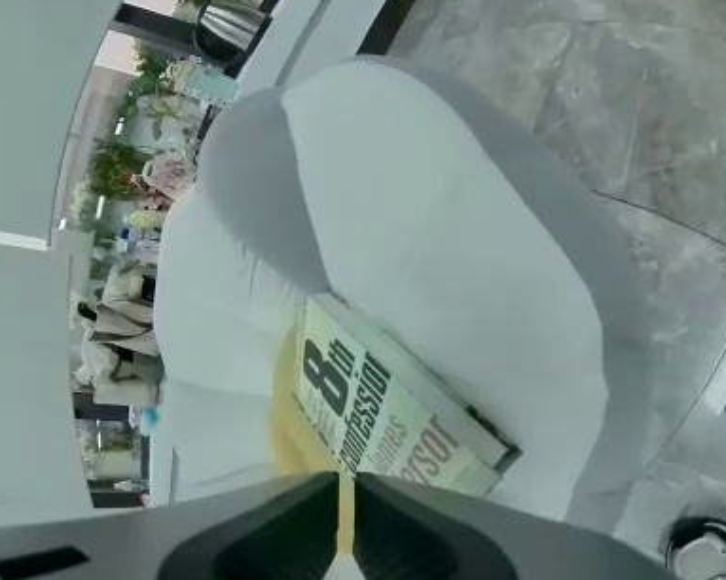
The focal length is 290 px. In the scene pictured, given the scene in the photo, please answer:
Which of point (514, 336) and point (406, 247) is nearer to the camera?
point (514, 336)

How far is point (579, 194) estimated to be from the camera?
0.530 feet

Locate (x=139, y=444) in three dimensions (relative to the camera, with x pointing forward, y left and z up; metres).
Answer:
(1.297, 1.366, -0.893)

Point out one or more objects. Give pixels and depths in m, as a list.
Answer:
- book [393, 417]: 0.212 m

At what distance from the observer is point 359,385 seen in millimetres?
244

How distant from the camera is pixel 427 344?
0.22 metres

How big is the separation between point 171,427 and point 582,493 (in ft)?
2.62

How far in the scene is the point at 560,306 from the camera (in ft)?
0.47

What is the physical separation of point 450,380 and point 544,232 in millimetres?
121

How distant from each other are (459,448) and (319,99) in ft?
1.09

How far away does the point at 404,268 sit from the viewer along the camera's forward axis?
228 millimetres

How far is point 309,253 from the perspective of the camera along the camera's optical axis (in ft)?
1.33

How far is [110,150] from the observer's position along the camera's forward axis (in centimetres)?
108.0

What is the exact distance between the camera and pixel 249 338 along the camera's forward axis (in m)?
0.53

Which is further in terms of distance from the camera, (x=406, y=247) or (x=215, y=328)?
(x=215, y=328)

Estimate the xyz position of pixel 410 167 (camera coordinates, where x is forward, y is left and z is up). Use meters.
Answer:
(0.212, -0.035, 0.092)

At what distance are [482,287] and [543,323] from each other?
0.146ft
